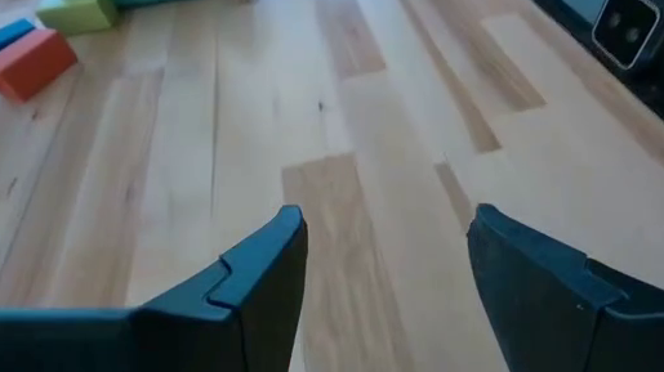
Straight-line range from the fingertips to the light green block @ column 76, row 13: 427mm.
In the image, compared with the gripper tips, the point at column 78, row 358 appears lower.
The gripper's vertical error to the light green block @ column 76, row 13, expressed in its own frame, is 48mm up.
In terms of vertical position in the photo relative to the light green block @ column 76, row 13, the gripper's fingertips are further down.
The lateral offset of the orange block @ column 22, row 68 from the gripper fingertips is 281mm to the left.
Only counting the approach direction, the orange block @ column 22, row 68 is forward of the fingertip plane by 249mm.
